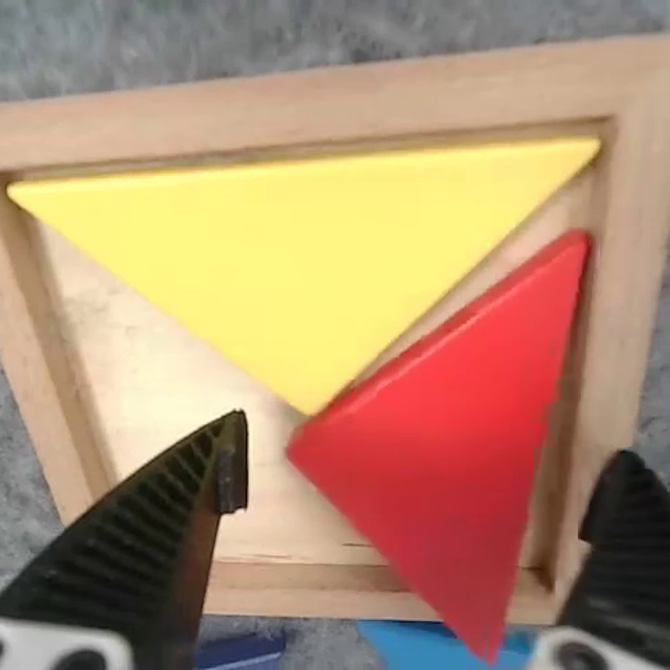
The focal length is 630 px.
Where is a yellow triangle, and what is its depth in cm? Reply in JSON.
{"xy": [288, 251], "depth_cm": 11.3}
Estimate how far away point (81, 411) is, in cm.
14.0
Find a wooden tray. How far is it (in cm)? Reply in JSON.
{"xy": [302, 91], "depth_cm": 10.1}
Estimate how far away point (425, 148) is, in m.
0.10
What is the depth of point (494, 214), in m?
0.11
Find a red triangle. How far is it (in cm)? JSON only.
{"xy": [462, 482], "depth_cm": 13.2}
